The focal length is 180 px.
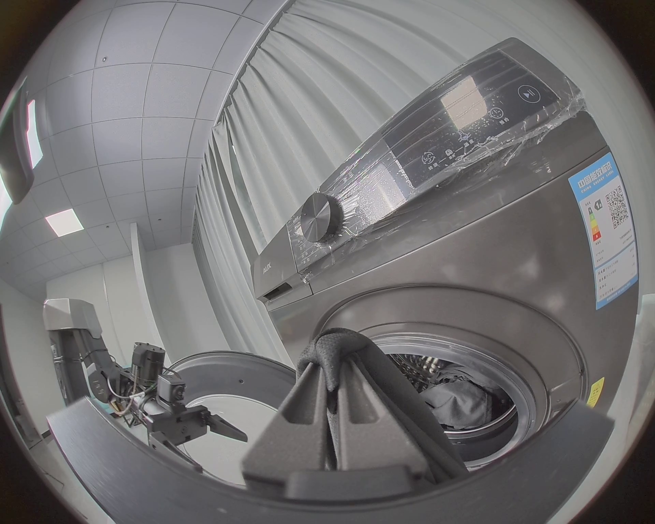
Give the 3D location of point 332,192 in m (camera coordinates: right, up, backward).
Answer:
(0.005, 0.080, -0.201)

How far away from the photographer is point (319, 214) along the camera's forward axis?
7.87 inches

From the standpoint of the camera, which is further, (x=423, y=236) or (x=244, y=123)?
(x=244, y=123)

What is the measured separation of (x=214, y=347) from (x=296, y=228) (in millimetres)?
3867

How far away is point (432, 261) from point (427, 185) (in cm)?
6.4

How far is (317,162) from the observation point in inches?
33.58

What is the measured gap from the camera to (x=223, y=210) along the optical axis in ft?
5.212

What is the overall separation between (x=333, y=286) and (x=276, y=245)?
14.1 cm

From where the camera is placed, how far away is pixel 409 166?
13.2 cm

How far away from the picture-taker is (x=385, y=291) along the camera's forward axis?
19.1 centimetres

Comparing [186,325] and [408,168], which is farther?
[186,325]

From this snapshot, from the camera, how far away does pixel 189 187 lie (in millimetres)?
2295

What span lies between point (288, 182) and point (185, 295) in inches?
143.90

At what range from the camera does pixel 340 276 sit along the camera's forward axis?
0.219 m

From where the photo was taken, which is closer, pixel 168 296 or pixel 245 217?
pixel 245 217

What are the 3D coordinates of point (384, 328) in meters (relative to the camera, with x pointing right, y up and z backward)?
(0.071, -0.084, -0.208)

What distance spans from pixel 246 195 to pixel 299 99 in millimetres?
838

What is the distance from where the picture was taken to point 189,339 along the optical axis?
107.69 inches

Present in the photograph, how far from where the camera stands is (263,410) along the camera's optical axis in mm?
271

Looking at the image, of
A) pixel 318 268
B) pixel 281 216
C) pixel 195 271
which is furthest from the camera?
pixel 195 271

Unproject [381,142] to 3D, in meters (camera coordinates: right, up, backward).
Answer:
(0.052, 0.115, -0.149)

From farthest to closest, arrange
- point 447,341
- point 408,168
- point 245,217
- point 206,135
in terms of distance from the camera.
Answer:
1. point 206,135
2. point 245,217
3. point 447,341
4. point 408,168

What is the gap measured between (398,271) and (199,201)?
10.164 ft
